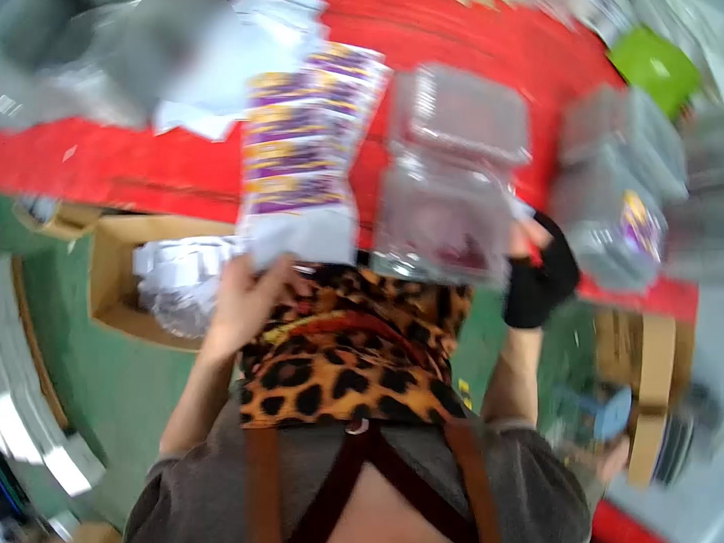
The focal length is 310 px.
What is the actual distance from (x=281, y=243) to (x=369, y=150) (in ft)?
0.682

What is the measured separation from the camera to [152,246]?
3.660 feet

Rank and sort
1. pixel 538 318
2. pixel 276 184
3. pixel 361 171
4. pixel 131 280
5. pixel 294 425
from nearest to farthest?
pixel 294 425
pixel 538 318
pixel 276 184
pixel 361 171
pixel 131 280

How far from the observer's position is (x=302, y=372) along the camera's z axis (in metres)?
0.288

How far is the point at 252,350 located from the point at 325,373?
0.278 meters

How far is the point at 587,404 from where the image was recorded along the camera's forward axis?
1595mm

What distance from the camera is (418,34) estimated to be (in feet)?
1.390

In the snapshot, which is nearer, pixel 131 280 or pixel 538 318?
pixel 538 318

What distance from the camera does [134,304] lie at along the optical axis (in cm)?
118.0

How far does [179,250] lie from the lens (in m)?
1.143

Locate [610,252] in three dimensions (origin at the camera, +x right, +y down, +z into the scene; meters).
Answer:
(0.362, -0.027, 0.339)

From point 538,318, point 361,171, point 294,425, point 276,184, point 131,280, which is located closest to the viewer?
point 294,425

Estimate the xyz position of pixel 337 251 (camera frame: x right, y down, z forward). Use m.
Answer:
(-0.027, -0.022, 0.330)

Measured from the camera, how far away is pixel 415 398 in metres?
0.258

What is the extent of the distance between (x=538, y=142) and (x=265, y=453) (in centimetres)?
60.1

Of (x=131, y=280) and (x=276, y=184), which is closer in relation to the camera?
(x=276, y=184)

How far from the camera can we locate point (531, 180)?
0.462 meters

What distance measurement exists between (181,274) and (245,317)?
111.8 centimetres

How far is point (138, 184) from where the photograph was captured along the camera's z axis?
0.363m

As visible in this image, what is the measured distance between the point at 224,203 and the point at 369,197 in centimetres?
20.6

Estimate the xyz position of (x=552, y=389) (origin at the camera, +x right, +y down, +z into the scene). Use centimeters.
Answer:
(124.1, 76.9, 161.5)

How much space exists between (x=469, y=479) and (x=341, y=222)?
0.870 feet

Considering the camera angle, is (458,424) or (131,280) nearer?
(458,424)
